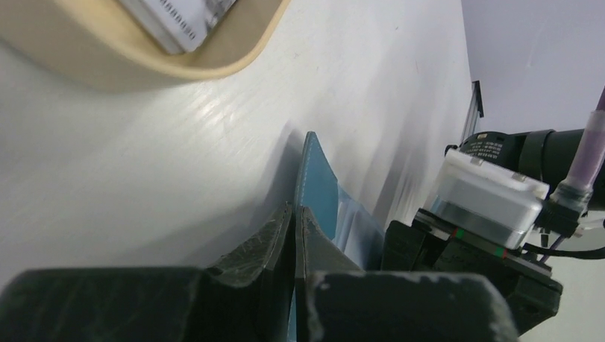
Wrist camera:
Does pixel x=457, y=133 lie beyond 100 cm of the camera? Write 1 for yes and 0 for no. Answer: 0
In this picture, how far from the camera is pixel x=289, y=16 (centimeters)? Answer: 17.9 cm.
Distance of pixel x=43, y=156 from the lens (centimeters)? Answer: 9.2 cm.
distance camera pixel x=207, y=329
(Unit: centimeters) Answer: 4.0 cm.
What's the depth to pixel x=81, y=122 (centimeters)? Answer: 9.9 cm.
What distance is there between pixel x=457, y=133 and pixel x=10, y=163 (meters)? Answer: 0.581 m.
